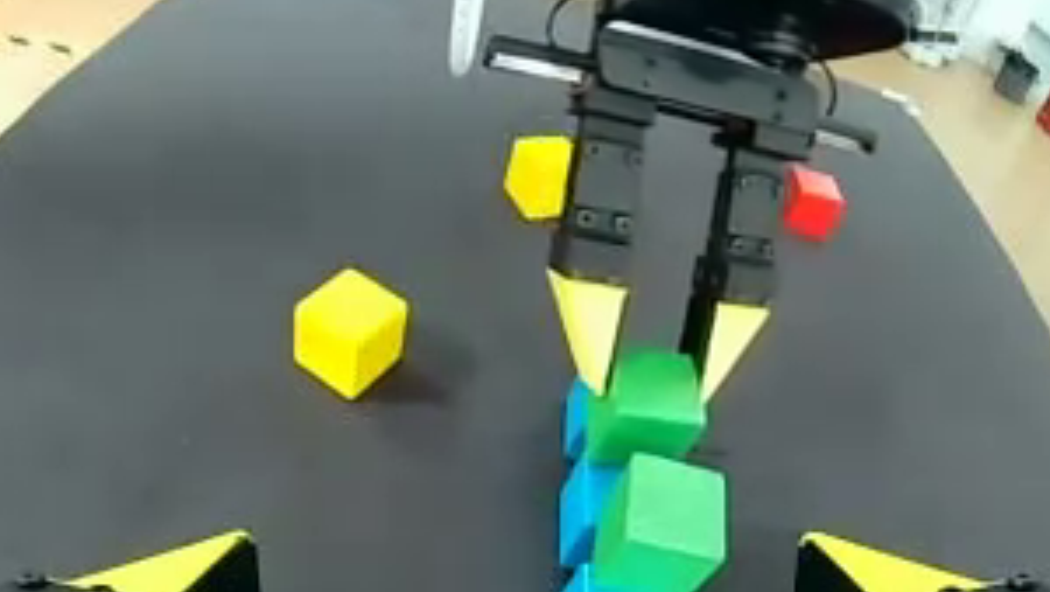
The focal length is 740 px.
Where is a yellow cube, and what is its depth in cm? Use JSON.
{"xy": [348, 327], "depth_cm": 25.4}
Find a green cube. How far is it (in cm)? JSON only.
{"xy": [659, 541], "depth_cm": 18.6}
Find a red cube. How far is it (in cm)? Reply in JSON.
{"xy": [817, 197], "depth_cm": 42.4}
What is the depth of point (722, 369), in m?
0.241
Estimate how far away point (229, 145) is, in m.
0.366
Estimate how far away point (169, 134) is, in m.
0.360
